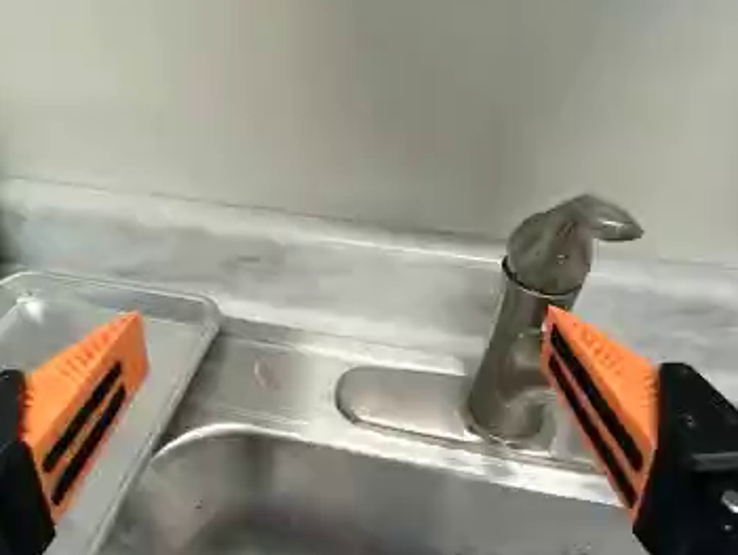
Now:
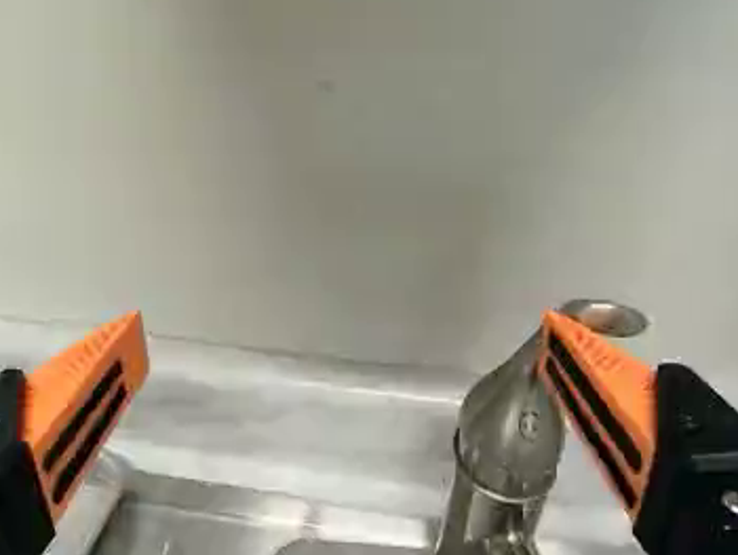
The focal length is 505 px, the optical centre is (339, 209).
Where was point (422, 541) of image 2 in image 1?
[463, 372]
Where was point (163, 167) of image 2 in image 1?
[265, 50]
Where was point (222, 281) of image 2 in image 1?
[305, 154]
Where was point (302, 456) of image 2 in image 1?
[364, 308]
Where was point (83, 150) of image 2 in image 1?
[198, 35]
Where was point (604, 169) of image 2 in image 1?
[640, 52]
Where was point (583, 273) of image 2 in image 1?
[615, 147]
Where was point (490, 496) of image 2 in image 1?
[531, 295]
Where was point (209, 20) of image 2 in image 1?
out of view
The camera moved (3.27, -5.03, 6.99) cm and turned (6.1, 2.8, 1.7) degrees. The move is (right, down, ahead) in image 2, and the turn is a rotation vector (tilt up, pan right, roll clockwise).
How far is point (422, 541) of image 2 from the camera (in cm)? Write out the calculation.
Same point in image 1: (463, 372)
Lens distortion: small
Without the rotation = (463, 372) rotated by (-6.1, -2.8, -1.7) degrees = (447, 428)
Disparity in y = 428 − 541 = -113 px
Pixels from centre = 428 − 209 = 219 px
Depth = (focal length × move down − pixels from centre × move ahead) / disparity = (505 × (-5.03) − 219 × 6.99) / (-113) = (-2540.15 − 1530.81) / (-113) = -4070.96 / (-113) = 36.0 cm
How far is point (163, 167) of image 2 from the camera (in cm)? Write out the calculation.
Same point in image 1: (265, 50)
Lens distortion: small
Without the rotation = (265, 50) rotated by (-6.1, -2.8, -1.7) degrees = (238, 109)
Disparity in x = 238 − 163 = 75 px
Pixels from centre = 238 − 339 = -101 px
Depth = (focal length × move right − pixels from centre × move ahead) / disparity = (505 × 3.27 − (-101) × 6.99) / 75 = (1651.35 − (-705.99)) / 75 = 2357.34 / 75 = 31.4 cm
